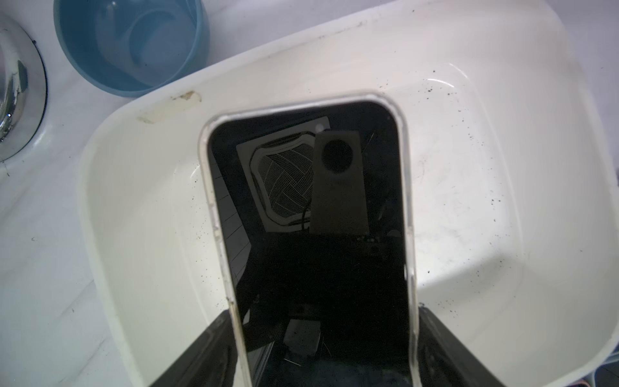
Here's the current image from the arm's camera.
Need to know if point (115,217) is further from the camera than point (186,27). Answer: No
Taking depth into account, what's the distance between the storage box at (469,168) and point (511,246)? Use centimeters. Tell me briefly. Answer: The storage box at (469,168) and point (511,246) are 9.0cm apart.
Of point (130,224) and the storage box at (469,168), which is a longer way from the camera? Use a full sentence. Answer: Comparing the storage box at (469,168) and point (130,224), the more distant object is the storage box at (469,168).
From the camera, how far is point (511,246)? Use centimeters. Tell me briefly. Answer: The depth of point (511,246) is 22.6cm.
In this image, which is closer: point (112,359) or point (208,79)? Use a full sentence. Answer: Comparing how far point (112,359) and point (208,79) are from the camera, the nearer is point (208,79).
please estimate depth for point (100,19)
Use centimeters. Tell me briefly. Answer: In camera coordinates, point (100,19) has a depth of 19.3cm.
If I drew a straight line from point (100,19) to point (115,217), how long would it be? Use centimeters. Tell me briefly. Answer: Point (100,19) and point (115,217) sit about 17.1cm from each other.
